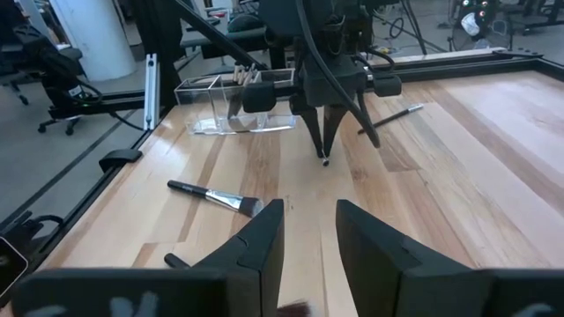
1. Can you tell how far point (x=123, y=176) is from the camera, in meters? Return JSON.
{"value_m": 0.392}
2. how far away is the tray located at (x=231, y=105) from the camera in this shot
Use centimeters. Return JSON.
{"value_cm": 43.8}
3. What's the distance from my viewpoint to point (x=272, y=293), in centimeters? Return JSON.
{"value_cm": 7.4}
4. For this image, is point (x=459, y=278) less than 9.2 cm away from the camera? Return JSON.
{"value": true}
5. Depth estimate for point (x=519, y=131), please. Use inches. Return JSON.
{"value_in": 14.9}
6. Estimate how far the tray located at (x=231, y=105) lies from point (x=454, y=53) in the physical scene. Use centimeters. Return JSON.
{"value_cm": 54.6}
